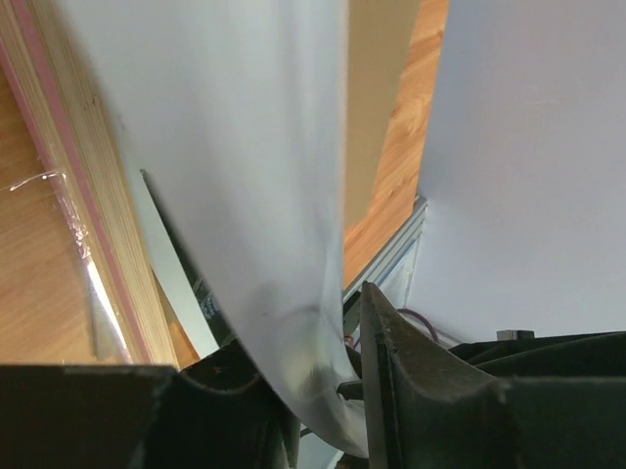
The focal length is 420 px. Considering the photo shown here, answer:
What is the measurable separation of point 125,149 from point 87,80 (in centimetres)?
4.2

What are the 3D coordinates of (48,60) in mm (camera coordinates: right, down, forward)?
(-82, -54, 135)

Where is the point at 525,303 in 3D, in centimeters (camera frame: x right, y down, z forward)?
(34.8, 11.3, 66.8)

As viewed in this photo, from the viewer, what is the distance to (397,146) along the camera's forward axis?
0.47 metres

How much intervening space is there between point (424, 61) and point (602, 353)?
37.3cm

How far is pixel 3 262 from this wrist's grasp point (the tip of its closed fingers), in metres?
0.13

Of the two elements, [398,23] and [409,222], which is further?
[409,222]

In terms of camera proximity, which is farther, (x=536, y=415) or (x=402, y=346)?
(x=402, y=346)

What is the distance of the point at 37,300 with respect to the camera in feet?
0.62

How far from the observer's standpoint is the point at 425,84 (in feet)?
1.53

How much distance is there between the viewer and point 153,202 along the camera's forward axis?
0.22 m

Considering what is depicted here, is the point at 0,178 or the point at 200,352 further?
the point at 200,352

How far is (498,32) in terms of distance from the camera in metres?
0.48

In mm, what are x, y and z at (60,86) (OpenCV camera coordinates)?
(-82, -48, 141)

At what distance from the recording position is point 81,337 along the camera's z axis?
0.712 ft

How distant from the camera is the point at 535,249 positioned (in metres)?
0.61

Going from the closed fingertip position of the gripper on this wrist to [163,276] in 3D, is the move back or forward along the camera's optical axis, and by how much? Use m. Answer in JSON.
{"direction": "forward", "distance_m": 0.095}

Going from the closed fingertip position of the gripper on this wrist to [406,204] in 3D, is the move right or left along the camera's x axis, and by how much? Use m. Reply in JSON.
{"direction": "right", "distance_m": 0.123}

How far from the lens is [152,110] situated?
0.13 m

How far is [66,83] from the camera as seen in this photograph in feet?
0.47

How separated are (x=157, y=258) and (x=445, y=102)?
0.47m

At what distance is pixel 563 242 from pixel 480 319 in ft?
0.76

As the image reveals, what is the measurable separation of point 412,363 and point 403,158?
1.470 ft

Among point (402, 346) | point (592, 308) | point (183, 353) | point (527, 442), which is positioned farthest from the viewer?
point (592, 308)

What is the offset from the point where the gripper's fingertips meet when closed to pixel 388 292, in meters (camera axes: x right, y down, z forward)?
(0.117, 0.077, 0.538)

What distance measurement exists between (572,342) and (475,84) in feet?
1.52

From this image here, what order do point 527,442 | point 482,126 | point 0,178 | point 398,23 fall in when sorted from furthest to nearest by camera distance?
point 482,126 → point 398,23 → point 0,178 → point 527,442
